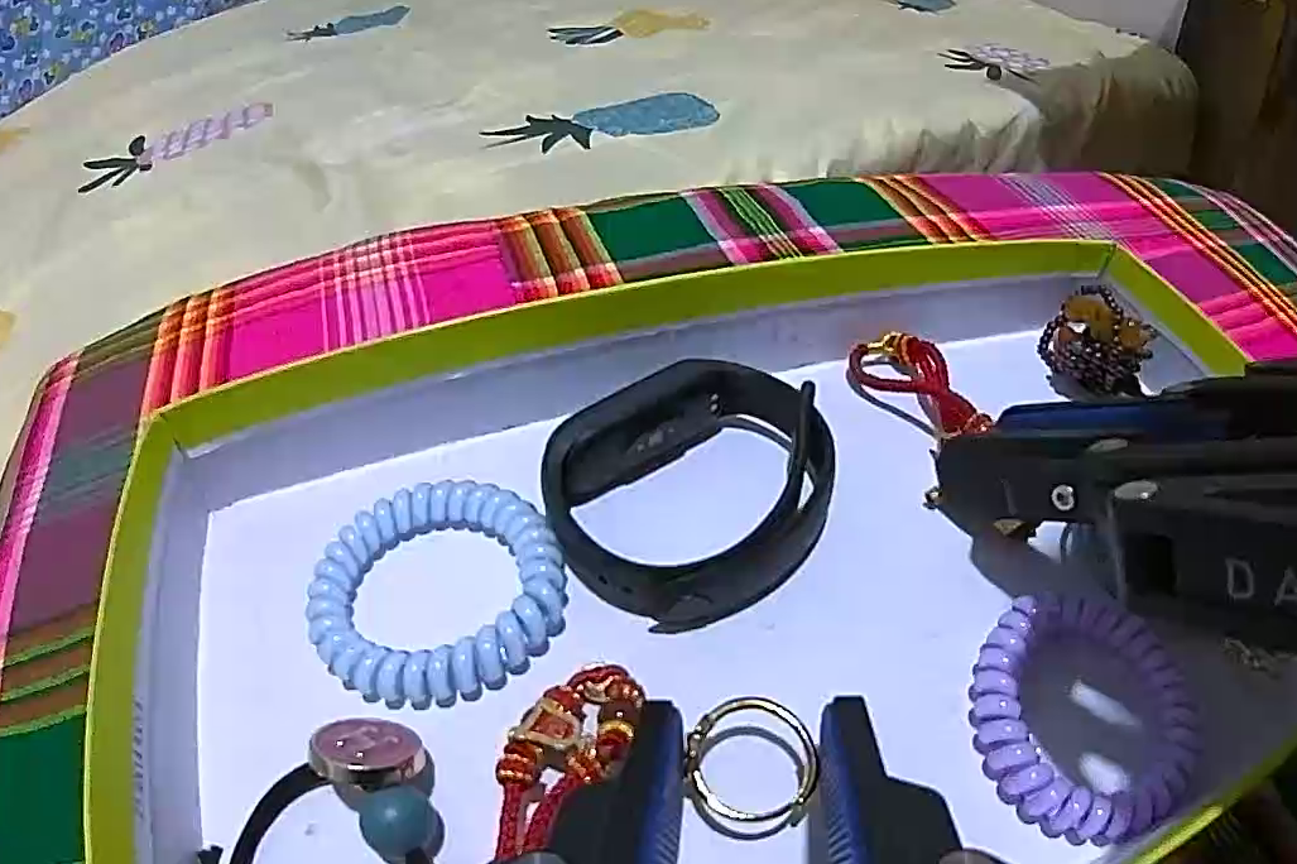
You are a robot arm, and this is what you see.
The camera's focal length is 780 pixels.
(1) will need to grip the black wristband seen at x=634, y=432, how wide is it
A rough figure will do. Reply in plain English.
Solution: The black wristband seen at x=634, y=432 has a width of 0.06 m.
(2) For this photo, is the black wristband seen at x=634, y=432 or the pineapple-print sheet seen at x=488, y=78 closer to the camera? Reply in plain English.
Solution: Between the pineapple-print sheet seen at x=488, y=78 and the black wristband seen at x=634, y=432, the nearer to the camera turns out to be the black wristband.
